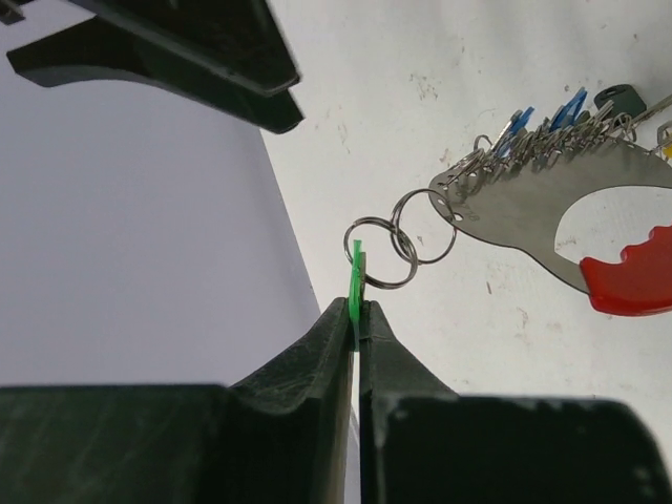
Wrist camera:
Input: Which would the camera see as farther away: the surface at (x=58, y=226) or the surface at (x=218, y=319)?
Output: surface at (x=218, y=319)
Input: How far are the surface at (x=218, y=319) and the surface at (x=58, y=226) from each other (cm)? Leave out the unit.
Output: 23.7
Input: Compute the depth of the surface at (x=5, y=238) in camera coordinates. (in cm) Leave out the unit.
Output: 56.5
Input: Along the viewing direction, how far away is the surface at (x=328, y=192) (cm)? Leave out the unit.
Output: 59.4
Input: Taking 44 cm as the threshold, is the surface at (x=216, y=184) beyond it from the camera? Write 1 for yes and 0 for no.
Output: 1
